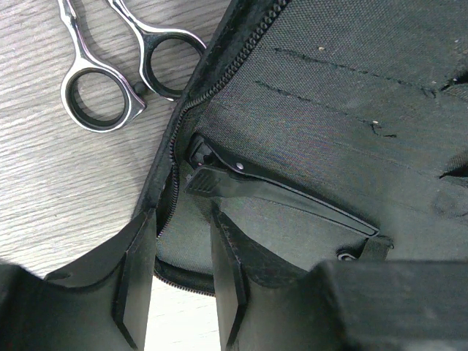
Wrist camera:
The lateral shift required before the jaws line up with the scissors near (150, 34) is 1 cm left.
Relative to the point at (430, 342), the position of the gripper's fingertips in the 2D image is higher.
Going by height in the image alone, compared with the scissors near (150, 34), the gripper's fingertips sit lower.
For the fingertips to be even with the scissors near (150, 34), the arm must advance 2 cm.
